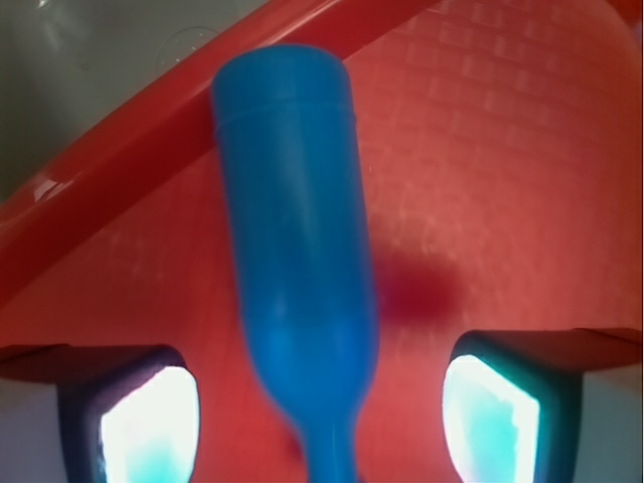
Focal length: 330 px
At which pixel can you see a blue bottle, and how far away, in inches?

column 291, row 242, 3.6 inches

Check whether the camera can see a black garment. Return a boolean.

False

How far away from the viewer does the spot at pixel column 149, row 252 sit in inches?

5.0 inches

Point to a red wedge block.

Not found

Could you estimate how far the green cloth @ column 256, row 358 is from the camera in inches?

No green cloth in this image

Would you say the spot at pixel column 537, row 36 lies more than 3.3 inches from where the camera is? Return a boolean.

True

